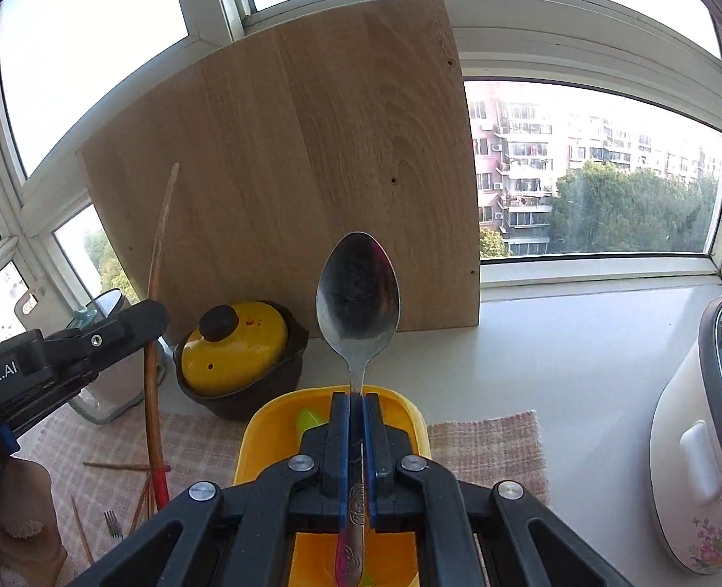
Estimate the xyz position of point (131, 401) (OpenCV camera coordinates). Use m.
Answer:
(-0.378, 0.170, 0.397)

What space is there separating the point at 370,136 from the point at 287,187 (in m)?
0.109

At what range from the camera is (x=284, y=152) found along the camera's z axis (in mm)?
314

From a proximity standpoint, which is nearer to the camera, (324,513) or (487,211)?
(324,513)

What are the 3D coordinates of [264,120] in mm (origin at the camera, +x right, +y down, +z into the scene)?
(-101, -189, 294)

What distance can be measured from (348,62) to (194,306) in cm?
41.0

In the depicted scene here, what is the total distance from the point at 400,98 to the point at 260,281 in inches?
11.31

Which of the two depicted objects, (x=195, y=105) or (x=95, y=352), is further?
(x=195, y=105)

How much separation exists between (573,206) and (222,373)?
0.535 m

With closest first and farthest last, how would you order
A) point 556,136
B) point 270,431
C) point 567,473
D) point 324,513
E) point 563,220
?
point 324,513 → point 270,431 → point 567,473 → point 556,136 → point 563,220

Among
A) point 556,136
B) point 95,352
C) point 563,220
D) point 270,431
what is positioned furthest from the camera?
point 563,220

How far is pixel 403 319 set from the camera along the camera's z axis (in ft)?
1.386

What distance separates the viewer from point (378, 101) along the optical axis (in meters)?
0.274

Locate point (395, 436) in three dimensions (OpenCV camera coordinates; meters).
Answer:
(0.011, 0.046, 0.094)

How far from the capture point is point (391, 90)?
266mm

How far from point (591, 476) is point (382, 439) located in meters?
0.288

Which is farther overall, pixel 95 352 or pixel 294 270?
pixel 294 270

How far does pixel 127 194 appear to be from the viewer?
0.352 metres

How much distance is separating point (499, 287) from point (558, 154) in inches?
8.95

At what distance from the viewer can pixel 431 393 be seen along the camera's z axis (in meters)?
0.344

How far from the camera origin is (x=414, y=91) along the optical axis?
26.3cm

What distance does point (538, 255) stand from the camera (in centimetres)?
45.6

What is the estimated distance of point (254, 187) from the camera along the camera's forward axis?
33.9cm
